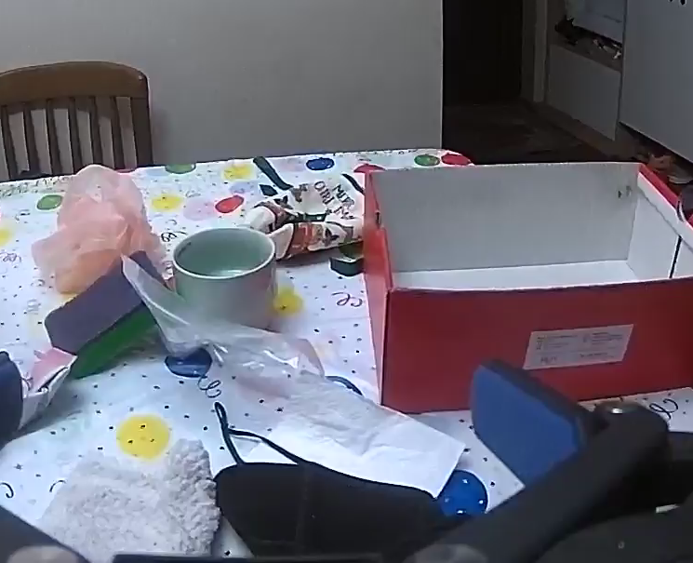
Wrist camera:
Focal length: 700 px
Q1. What's the 3D distance the spot at (376, 92) to the spot at (561, 4), in meters? Number only.
A1. 1.922

Q2. How far away does the spot at (551, 431) sit from the point where this was shot, in meters? Number only.
A2. 0.116

Q3. Give me the depth of the spot at (175, 137). (Unit: meters) Number only.
A3. 1.500

Q4. Which is the far one, the spot at (312, 507) or the spot at (49, 186)?
A4. spot at (49, 186)

